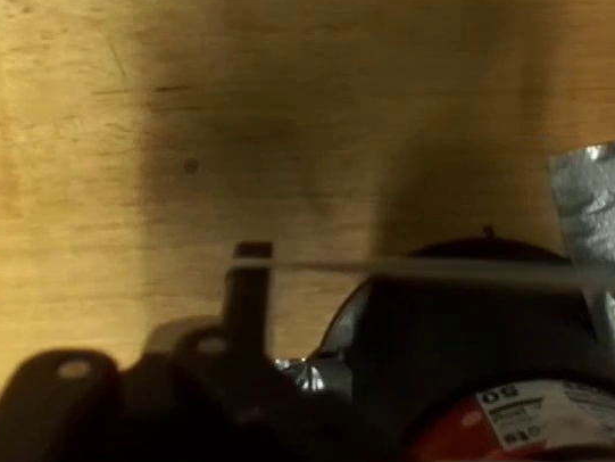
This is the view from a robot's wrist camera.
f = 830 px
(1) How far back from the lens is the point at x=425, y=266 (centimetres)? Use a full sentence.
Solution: The point at x=425, y=266 has a depth from the camera of 24.9cm.
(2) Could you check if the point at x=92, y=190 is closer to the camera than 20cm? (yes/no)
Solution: no
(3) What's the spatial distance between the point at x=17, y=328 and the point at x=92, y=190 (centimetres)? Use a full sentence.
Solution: The point at x=17, y=328 and the point at x=92, y=190 are 5.1cm apart.
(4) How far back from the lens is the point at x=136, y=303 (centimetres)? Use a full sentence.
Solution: The distance from the camera to the point at x=136, y=303 is 26.0cm.
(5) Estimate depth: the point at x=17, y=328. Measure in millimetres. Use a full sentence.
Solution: From where the picture was taken, the point at x=17, y=328 is about 262mm away.
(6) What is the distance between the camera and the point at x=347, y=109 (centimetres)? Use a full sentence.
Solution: From the lens, the point at x=347, y=109 is about 24.2cm away.
